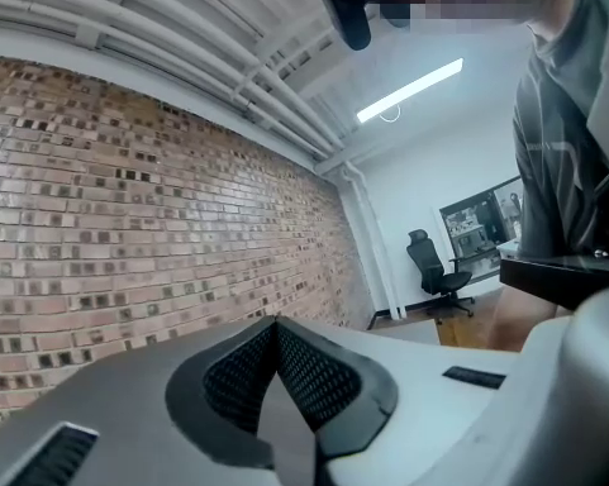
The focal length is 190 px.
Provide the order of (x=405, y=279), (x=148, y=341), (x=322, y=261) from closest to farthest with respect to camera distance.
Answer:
(x=148, y=341) < (x=322, y=261) < (x=405, y=279)

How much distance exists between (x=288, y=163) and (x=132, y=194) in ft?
5.329

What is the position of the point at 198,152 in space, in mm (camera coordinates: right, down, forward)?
(-661, -559, 991)

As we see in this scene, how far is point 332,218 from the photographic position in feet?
8.595

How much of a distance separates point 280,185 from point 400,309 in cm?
250.7

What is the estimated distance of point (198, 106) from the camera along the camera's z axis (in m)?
1.044

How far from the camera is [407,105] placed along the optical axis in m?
2.090

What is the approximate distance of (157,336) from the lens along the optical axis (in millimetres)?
606

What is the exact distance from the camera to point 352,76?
1602mm

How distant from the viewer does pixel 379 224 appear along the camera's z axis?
285.3cm

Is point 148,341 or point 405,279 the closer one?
point 148,341

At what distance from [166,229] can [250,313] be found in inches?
25.02

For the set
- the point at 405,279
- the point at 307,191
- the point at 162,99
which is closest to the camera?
the point at 162,99

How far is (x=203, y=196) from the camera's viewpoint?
0.961 m

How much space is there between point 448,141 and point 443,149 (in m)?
0.169

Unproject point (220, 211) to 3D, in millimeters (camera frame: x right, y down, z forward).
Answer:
(-493, -178, 1047)

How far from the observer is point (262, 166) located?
1.550 metres

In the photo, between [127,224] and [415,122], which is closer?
[127,224]

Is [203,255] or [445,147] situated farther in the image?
[445,147]

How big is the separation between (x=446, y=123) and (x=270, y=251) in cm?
323.0

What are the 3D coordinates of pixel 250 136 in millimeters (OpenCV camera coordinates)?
(-479, -964, 1501)

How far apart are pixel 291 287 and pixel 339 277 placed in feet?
3.175

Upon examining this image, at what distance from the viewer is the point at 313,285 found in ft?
5.593
